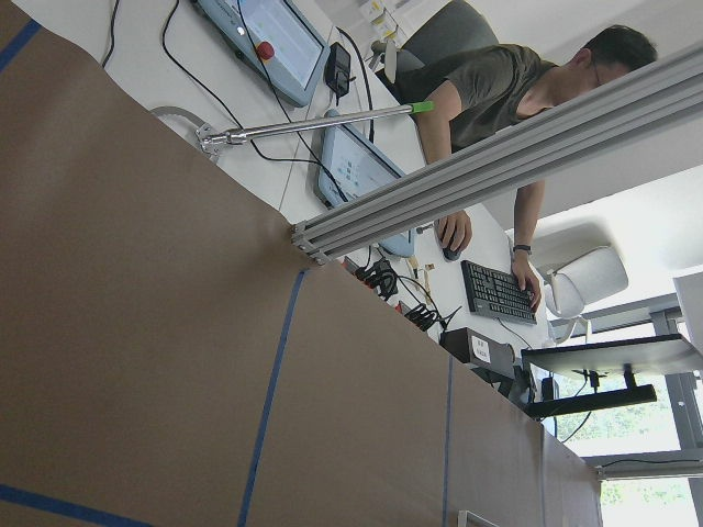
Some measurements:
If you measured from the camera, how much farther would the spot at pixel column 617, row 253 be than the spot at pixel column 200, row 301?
199.1 centimetres more distance.
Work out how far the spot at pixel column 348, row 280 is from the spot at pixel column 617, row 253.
About 222.0 centimetres, straight-line.
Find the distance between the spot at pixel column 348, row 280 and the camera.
Its depth is about 78.1 centimetres.
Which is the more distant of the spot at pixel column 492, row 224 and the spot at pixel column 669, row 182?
The spot at pixel column 669, row 182 is farther.
